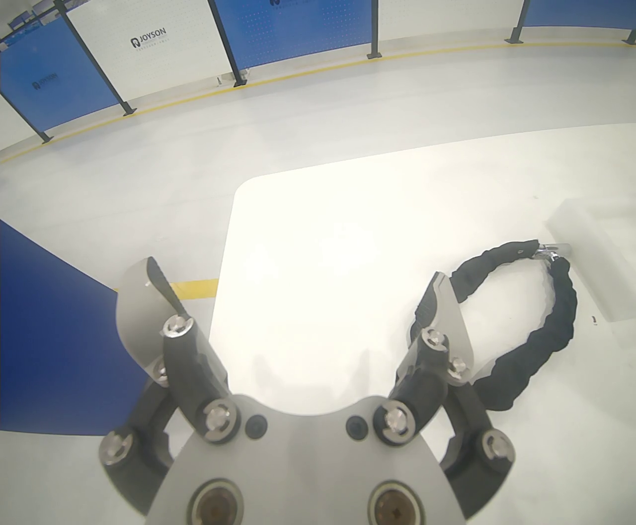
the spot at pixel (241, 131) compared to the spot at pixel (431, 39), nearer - the spot at pixel (241, 131)
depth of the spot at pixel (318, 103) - 1.97 m
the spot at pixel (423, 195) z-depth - 0.41 m
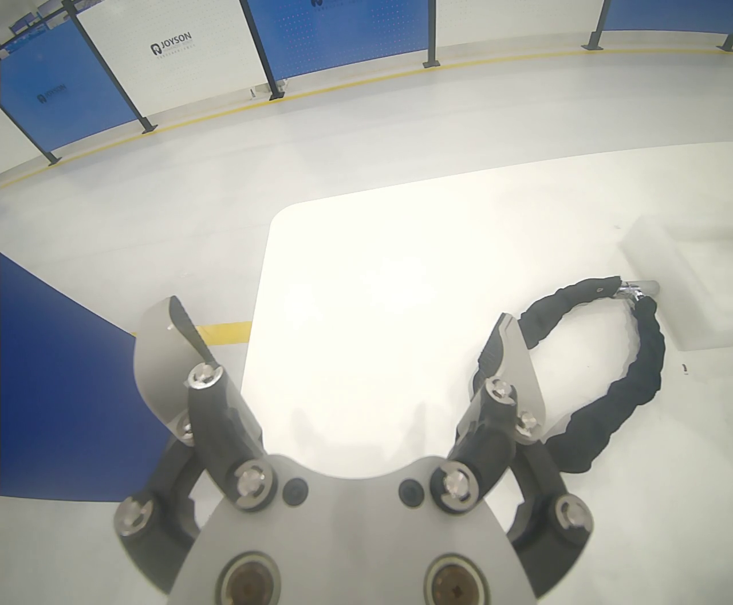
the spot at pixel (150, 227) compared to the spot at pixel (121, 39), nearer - the spot at pixel (150, 227)
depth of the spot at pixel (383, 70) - 2.44 m
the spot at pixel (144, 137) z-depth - 2.65 m
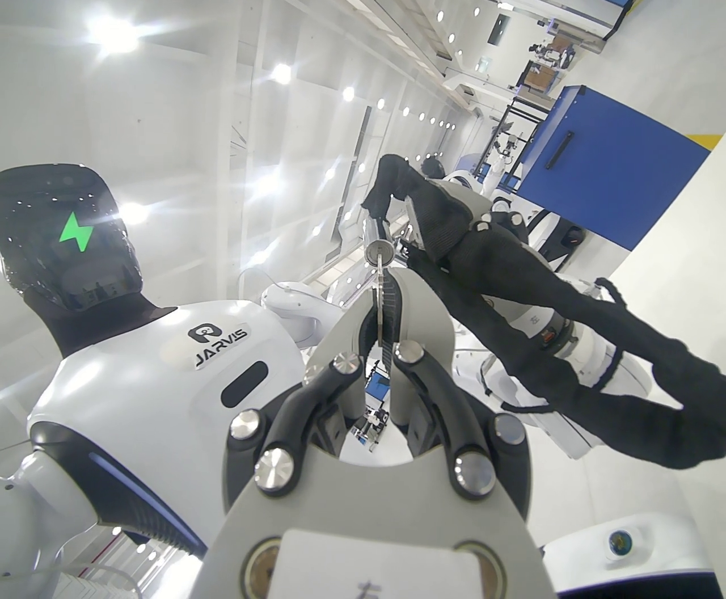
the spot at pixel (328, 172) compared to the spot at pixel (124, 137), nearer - the spot at pixel (124, 137)
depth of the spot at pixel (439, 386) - 0.08 m
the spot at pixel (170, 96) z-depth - 2.54 m
